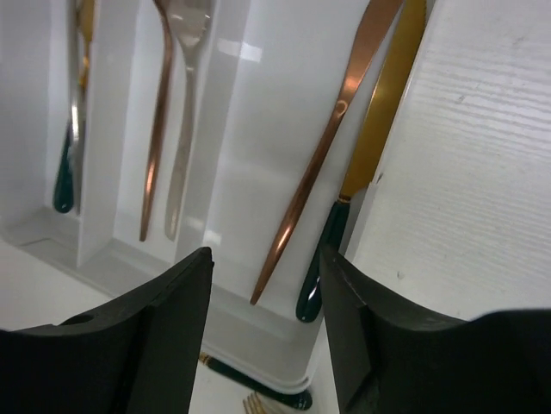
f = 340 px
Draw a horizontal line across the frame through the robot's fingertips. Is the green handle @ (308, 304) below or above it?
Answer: Below.
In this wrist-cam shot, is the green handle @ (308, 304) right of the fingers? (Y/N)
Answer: Y.
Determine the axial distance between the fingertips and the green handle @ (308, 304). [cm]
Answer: 1.0 cm.
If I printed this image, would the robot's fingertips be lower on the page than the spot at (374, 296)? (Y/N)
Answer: N.
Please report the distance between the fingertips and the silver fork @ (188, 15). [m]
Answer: 0.149 m.
